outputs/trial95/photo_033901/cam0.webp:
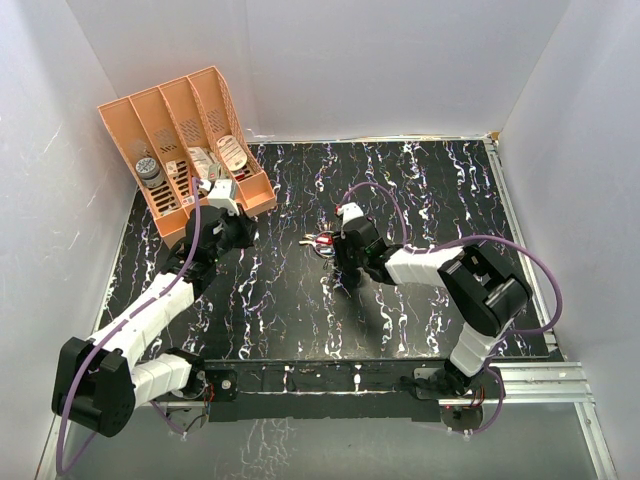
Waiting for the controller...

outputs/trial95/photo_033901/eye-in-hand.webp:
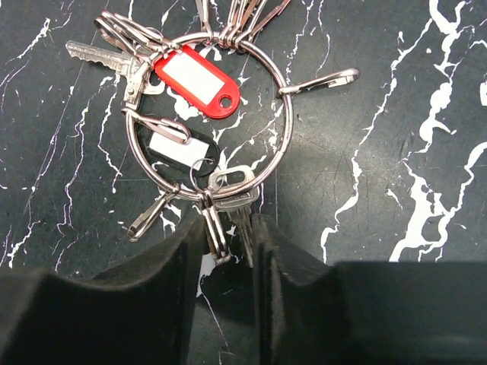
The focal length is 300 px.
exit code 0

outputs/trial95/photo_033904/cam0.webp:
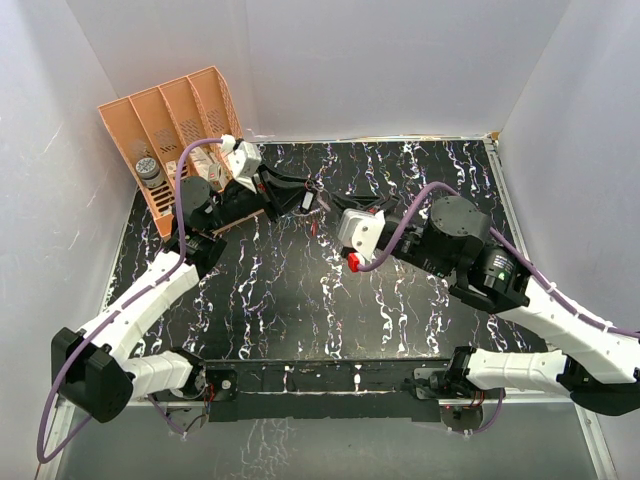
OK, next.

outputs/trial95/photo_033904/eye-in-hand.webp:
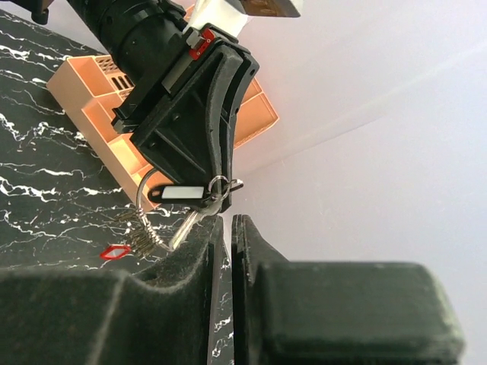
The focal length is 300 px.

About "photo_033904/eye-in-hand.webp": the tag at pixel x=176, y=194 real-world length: 50 mm.
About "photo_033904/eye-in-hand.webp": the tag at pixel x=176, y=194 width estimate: 14 mm.
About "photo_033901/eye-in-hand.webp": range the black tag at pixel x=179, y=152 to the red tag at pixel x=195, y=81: 37 mm.
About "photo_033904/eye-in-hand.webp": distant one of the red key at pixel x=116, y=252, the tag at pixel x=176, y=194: The red key.
